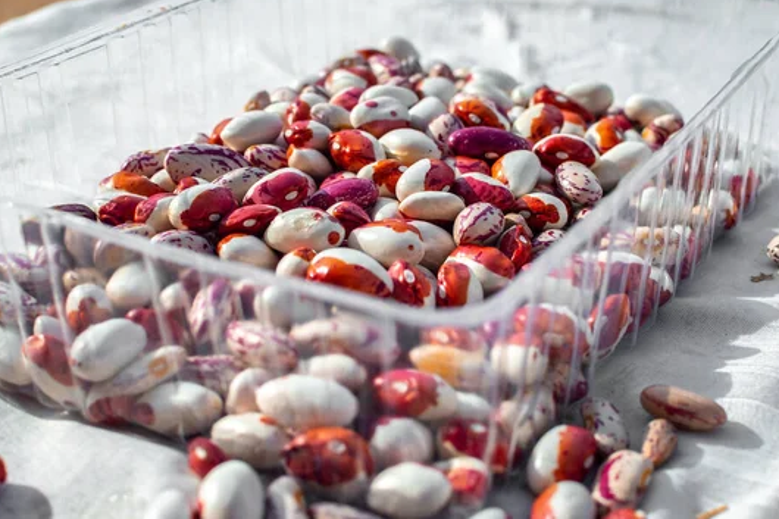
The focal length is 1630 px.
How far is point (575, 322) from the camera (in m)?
0.256
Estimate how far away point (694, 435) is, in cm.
26.4
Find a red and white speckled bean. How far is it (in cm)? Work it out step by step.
Location: (306, 402)
Edge pixels: (256, 396), (357, 407)
Size in pixels = sqrt((357 - 256)^2 + (407 - 396)^2) = 102 px
Real size: about 1.5 cm
Distance = focal length * real size / size in pixels = 1630 * 1.5 / 102 = 24.0 cm
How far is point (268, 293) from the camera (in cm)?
24.1
